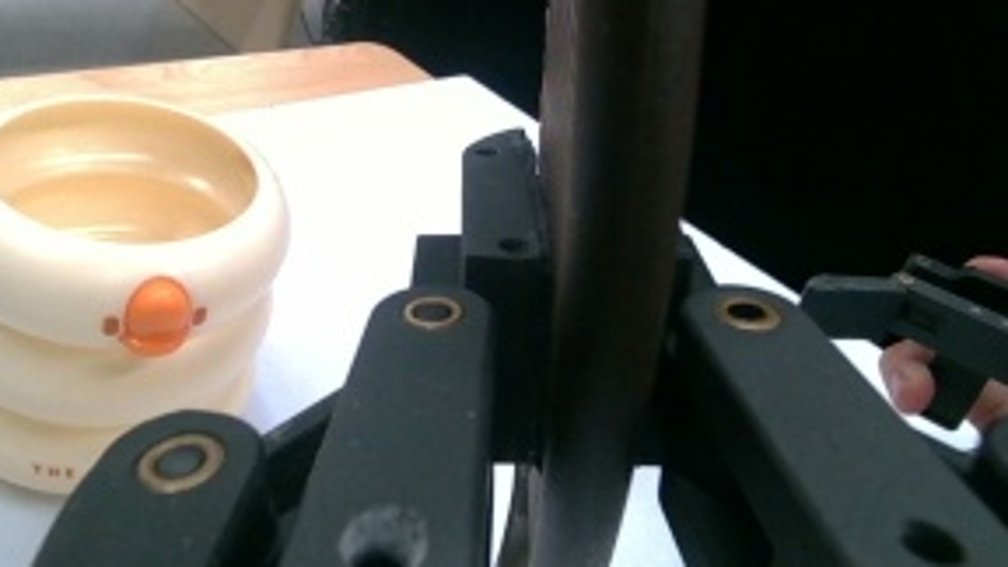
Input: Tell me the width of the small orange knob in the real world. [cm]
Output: 1.6
